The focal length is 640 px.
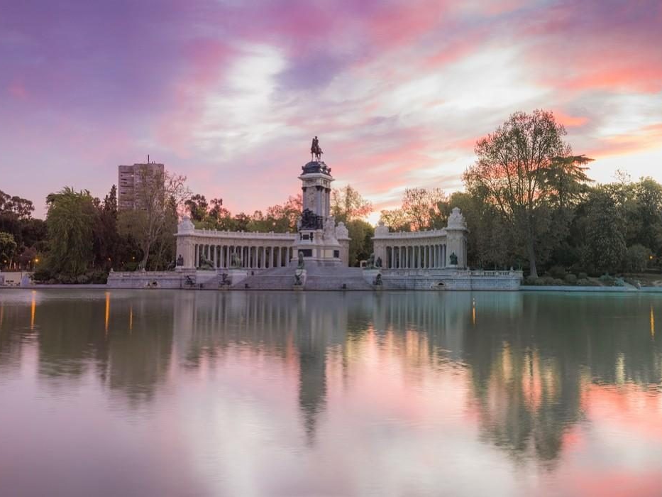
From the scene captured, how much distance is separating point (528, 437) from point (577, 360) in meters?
7.27

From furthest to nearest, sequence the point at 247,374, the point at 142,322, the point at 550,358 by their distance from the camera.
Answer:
the point at 142,322, the point at 550,358, the point at 247,374

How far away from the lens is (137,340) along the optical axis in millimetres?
18079

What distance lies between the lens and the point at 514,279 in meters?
62.0

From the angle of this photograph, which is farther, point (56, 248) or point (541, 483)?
point (56, 248)

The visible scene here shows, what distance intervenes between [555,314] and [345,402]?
21.1 m

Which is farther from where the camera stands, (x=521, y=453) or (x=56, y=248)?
(x=56, y=248)

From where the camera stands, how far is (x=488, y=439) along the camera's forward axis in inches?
318

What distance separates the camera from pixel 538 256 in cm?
6917

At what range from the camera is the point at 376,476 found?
6710 millimetres

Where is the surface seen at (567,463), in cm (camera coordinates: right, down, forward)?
(265, 241, 722)

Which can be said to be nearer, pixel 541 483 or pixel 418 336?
pixel 541 483

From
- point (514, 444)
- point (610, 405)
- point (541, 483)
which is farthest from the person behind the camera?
point (610, 405)

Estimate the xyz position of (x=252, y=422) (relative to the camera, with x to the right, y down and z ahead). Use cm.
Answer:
(-109, 241, 879)

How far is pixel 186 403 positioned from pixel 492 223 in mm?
61627

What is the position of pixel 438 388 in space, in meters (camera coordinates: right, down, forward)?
(1.89, 2.46, 11.31)

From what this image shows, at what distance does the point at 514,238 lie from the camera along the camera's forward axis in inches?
2587

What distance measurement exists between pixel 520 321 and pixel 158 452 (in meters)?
20.2

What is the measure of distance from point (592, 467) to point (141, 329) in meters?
16.8

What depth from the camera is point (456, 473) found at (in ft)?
22.2

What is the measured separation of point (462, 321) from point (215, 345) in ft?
37.2

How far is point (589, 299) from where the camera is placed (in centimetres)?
4385

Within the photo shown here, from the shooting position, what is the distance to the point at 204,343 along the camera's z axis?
57.4ft
